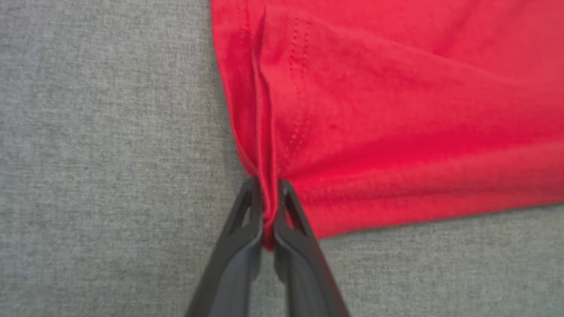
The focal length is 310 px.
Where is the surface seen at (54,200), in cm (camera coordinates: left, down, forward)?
(7.2, 1.3, 9.2)

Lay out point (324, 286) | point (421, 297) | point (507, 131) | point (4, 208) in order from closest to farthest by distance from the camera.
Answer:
1. point (324, 286)
2. point (4, 208)
3. point (421, 297)
4. point (507, 131)

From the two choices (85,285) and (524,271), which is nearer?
(85,285)

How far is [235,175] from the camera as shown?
0.110 m

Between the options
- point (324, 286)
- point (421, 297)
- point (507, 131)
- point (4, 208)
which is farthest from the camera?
point (507, 131)

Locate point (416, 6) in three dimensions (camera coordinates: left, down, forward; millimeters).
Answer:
(-65, -74, 156)

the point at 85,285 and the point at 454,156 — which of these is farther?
the point at 454,156

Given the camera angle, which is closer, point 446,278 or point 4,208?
point 4,208

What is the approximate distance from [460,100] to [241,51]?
0.311 ft

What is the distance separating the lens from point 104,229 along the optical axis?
0.093 m

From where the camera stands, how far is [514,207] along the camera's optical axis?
140 mm

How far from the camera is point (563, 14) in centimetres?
17.8

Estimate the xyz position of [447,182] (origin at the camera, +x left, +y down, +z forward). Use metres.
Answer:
(-0.067, 0.010, 0.129)

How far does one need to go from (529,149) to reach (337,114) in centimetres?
9.0

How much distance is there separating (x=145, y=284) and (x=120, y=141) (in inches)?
1.92

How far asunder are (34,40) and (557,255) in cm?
23.1

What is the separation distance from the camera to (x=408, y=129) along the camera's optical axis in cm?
12.9

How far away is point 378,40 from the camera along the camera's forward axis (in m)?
0.135

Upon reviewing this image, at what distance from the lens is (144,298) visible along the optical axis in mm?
91

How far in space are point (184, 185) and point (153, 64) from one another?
0.048 meters

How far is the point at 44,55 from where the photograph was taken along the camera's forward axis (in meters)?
0.105

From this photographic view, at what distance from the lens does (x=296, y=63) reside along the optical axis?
0.125 m
